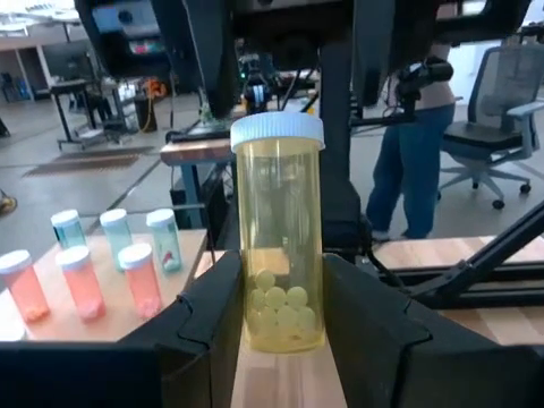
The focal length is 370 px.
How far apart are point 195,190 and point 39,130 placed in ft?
15.501

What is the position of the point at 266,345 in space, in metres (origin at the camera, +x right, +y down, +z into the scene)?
(-0.001, 0.037, 0.096)

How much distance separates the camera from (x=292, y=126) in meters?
0.098

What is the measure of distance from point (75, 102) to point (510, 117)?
5169 mm

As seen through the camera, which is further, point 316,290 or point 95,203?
point 95,203

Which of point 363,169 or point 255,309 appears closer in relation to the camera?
point 255,309

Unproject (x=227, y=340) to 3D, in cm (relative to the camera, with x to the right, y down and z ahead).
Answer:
(-0.9, 2.6, 7.0)

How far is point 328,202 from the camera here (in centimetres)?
45.6

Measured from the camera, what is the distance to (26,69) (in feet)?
15.109

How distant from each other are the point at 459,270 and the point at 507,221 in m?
2.157

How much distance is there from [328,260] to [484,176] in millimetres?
2928

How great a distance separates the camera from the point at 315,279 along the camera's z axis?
0.099 metres

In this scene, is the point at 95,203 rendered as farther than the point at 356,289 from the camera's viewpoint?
Yes

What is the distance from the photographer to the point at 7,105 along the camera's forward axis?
16.156 feet

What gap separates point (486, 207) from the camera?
2.469 meters

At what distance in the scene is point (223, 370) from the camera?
0.069 m

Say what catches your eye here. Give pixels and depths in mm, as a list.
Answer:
- yellow medicine bottle (278,227): 96 mm

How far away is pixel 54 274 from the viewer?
37.8 cm
